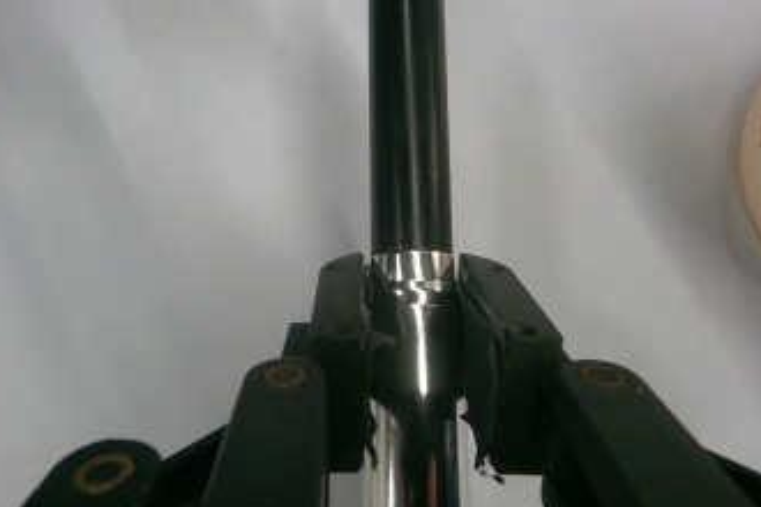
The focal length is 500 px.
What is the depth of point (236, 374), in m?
0.159
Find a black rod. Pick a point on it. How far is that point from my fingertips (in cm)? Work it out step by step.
Where the fingertips would meet: at (405, 314), depth ≈ 11.2 cm
Black rod: at (409, 104), depth ≈ 9.5 cm
Forward = object depth - fingertip depth = 9.5 - 11.2 = -1.7 cm
Right of the fingertips ≈ 0.0 cm
Down from the fingertips ≈ -4.1 cm
Total distance = √(forward² + right² + down²) = √((-1.7)² + 0.0² + (-4.1)²) = 4.4 cm
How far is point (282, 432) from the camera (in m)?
0.061
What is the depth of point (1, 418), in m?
0.161
